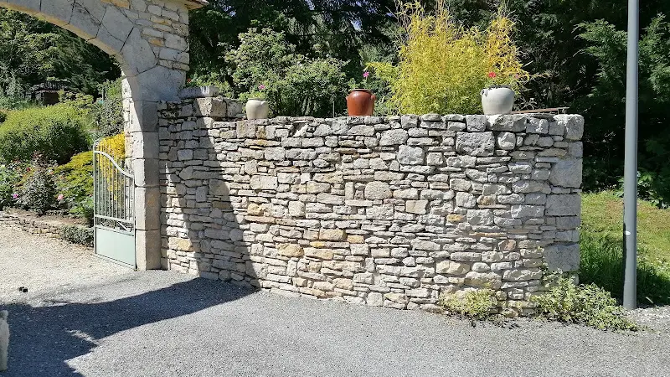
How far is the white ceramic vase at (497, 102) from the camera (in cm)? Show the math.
Opposite edges: (481, 101), (514, 101)
Real size ≈ 33.9 cm
Size in the image = 514 − 481 = 33 px
Focal length ≈ 480 px
Distance from the camera = focal length × real size / size in the image = 480 × 33.9 / 33 = 493.1 cm
